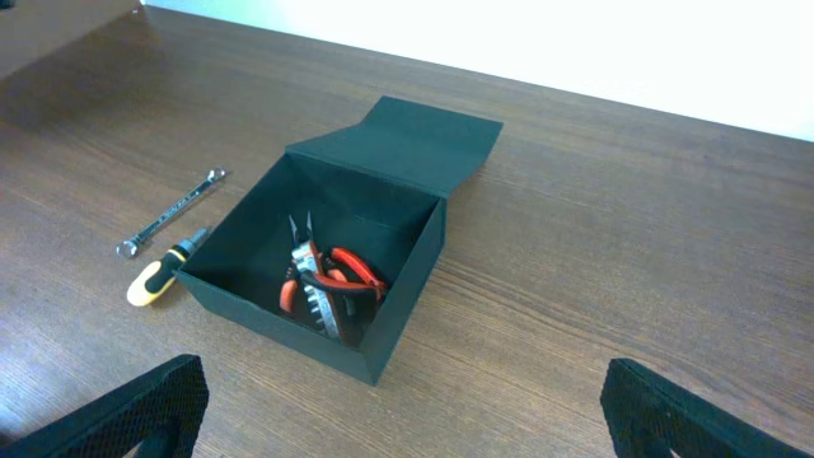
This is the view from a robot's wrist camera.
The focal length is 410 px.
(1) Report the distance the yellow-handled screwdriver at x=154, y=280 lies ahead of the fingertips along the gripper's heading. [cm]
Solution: That'd be 30.1 centimeters.
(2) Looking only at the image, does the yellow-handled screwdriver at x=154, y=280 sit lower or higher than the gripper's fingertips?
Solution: The yellow-handled screwdriver at x=154, y=280 is higher in the image.
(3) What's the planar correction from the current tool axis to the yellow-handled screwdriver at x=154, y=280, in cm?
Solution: Go 26.8 centimeters left and 16.2 centimeters down.
